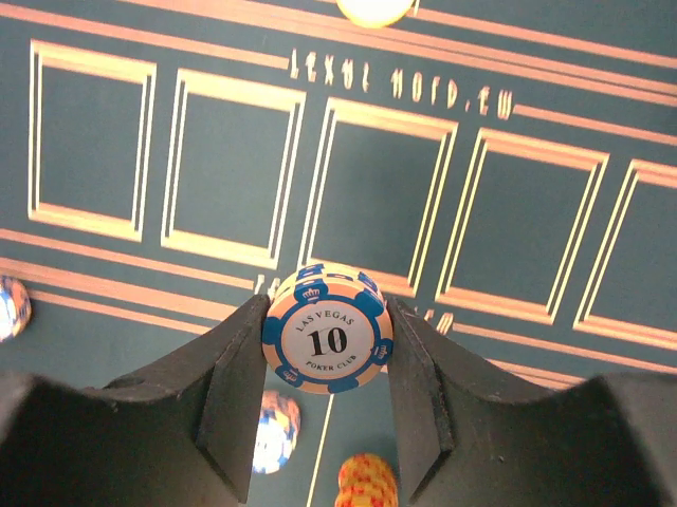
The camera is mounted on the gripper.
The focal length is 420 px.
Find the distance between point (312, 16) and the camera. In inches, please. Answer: Somewhere near 9.3 inches.
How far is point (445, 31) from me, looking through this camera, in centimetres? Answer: It's 23.5 centimetres away.
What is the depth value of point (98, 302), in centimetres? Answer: Its depth is about 28.7 centimetres.
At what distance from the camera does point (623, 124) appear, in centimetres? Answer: It's 24.0 centimetres away.
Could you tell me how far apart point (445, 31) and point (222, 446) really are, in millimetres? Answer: roughly 239 millimetres
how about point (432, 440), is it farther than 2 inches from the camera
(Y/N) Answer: Y
